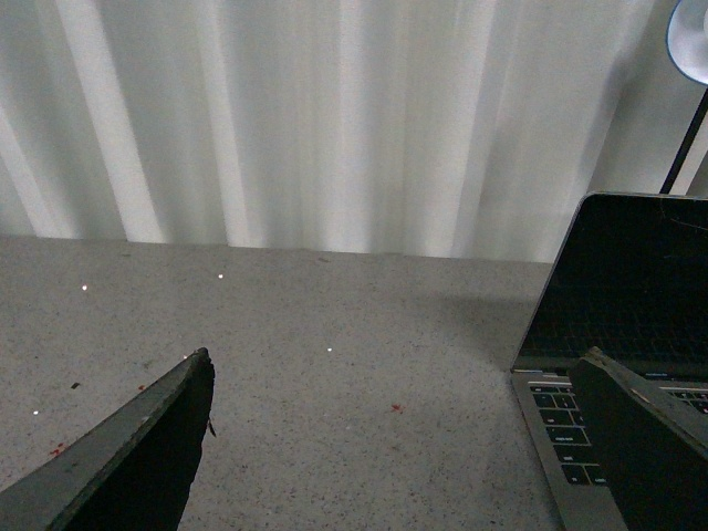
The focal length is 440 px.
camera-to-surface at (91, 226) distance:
0.675 meters
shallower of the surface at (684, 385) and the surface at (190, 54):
The surface at (684, 385)
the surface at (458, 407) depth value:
0.411 meters
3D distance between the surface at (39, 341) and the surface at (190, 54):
0.368 meters
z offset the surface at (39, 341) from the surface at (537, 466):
0.109 meters
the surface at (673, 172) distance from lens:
0.506 meters
